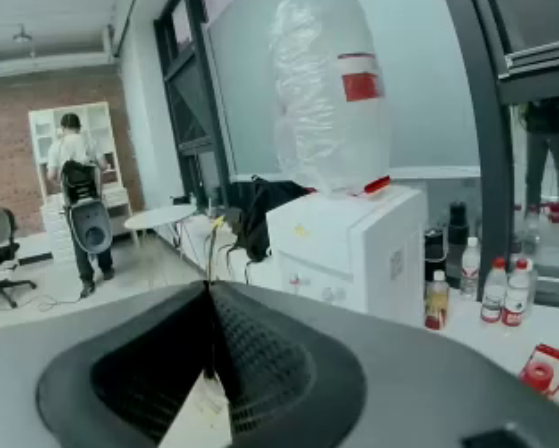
How much more depth does point (61,238) have than point (249,150)?
(1) 2.43 meters (2) 0.64 meters (3) 4.73 meters (4) 1.25 meters
Answer: 2
How much more depth does point (227,45) have than point (254,315)?
(1) 0.86 meters (2) 1.60 meters
Answer: 2
How much more depth does point (33,207) have than point (204,40)?
(1) 0.46 meters (2) 1.98 meters (3) 0.22 meters (4) 0.95 meters
Answer: 4
Give me the range from the camera to point (170,159).
(1) 2.87 meters (2) 1.87 meters
Answer: 1
Estimate, in the real 3D scene, the distance from point (227,45) to point (204,40).
(1) 0.34 meters (2) 0.16 meters
Answer: 1
